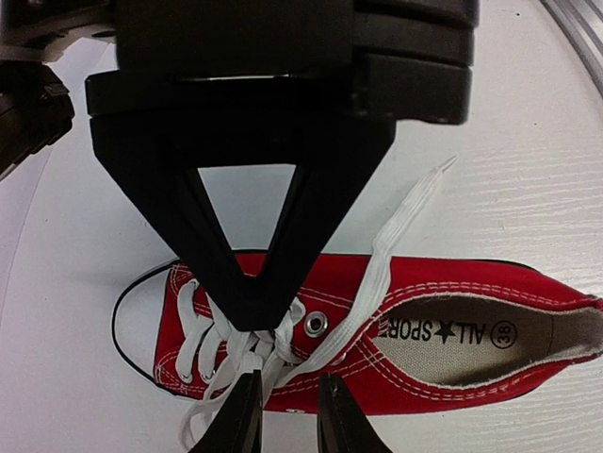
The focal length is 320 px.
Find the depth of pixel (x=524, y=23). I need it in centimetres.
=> 19.0 cm
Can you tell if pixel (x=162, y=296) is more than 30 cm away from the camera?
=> no
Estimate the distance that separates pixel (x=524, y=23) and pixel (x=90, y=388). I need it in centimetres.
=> 49.1 cm
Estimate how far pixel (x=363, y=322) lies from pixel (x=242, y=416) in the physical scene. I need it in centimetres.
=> 5.3 cm
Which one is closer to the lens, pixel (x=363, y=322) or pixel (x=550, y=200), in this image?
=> pixel (x=363, y=322)
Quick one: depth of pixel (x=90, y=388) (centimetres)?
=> 21.6 cm
